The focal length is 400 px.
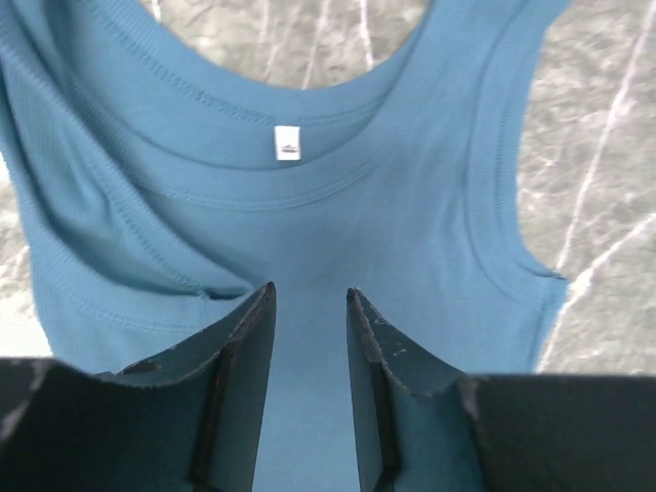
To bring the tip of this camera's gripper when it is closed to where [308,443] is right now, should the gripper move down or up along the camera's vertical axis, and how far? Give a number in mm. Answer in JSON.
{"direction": "down", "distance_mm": 95}

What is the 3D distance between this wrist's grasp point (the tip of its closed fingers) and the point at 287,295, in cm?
6.4

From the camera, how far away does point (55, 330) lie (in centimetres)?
18.0

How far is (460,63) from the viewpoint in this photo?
21.8 cm

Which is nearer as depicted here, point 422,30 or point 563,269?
point 422,30

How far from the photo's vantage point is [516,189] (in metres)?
0.245

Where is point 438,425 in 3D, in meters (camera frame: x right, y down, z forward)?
(0.012, 0.019, 0.042)

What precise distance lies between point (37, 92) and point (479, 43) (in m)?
0.216

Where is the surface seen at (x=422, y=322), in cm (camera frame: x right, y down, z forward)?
(5.8, 4.4, 24.1)

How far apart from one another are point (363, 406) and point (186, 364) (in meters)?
0.038

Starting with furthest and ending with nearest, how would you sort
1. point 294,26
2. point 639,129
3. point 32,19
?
point 639,129, point 294,26, point 32,19

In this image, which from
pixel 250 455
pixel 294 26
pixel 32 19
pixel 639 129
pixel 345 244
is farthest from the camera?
pixel 639 129

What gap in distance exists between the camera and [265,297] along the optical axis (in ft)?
0.424

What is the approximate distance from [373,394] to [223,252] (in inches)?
5.62

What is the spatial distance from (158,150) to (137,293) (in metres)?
0.067

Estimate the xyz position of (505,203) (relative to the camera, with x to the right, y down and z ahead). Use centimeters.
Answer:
(11.0, -2.8, 24.4)

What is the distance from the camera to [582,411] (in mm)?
32

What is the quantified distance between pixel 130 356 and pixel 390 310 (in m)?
0.138

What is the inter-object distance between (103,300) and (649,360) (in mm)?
389

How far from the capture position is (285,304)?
8.35 inches

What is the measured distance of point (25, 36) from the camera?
15.7 cm

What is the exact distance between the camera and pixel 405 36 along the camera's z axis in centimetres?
20.6

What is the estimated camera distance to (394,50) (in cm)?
20.6

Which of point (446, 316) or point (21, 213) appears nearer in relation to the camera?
point (21, 213)

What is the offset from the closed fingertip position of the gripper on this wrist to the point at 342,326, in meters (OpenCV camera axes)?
(0.015, 0.026, 0.076)

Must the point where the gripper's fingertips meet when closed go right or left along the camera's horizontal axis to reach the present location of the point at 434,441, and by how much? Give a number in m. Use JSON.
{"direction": "right", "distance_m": 0.018}
